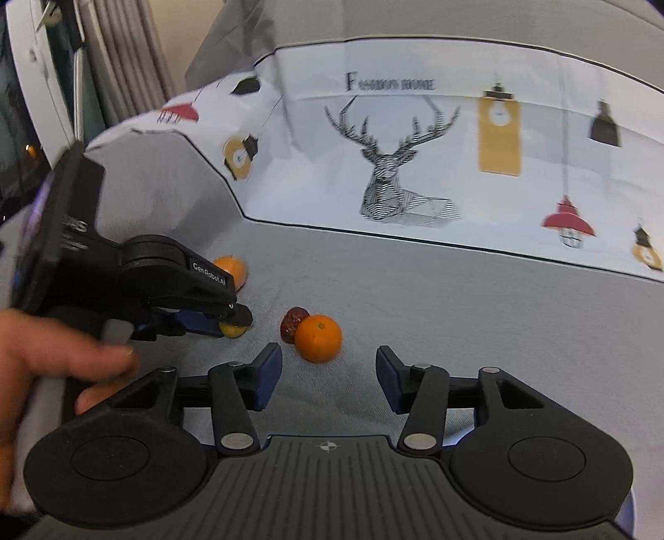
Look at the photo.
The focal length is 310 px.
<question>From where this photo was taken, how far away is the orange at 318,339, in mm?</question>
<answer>236 mm</answer>
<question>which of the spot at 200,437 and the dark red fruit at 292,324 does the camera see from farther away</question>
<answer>The dark red fruit at 292,324</answer>
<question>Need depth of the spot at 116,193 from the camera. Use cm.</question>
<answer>24.8 cm</answer>
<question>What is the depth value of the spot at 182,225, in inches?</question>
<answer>12.0 in</answer>
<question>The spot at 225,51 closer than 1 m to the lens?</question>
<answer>Yes</answer>
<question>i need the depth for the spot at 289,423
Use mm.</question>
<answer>212 mm</answer>
